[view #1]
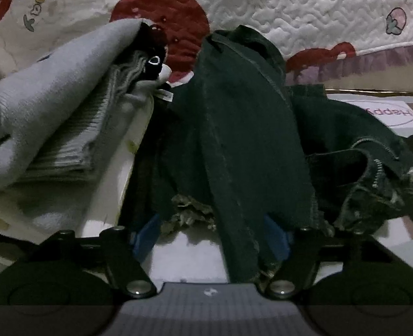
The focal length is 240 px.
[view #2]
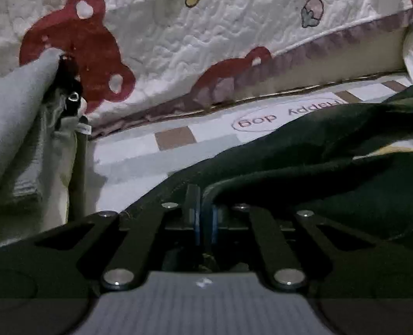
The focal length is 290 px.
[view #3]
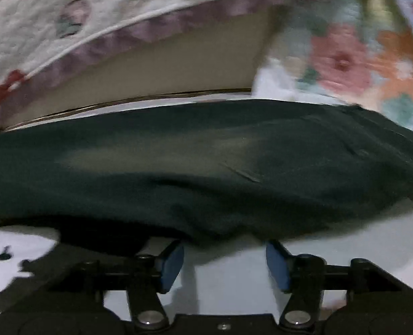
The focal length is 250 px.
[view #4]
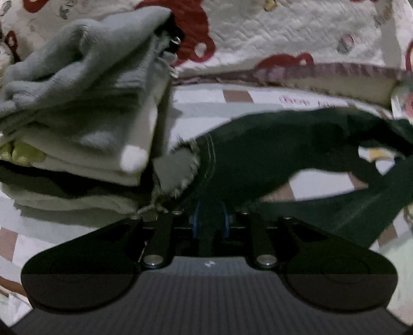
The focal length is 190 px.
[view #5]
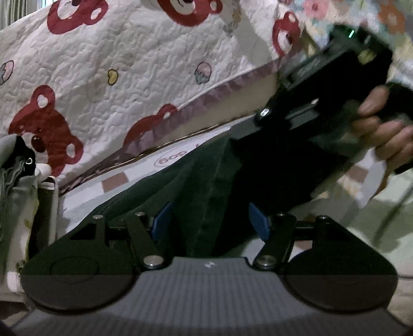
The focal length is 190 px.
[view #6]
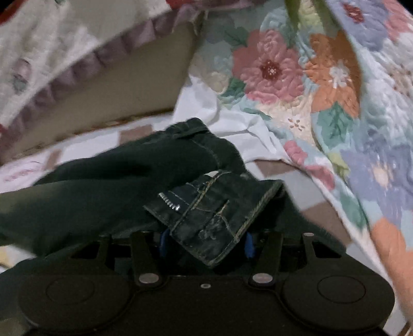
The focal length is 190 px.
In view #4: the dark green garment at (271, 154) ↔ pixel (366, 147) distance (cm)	33
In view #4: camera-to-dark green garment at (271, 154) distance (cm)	23
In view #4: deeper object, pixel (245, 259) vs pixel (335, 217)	pixel (335, 217)
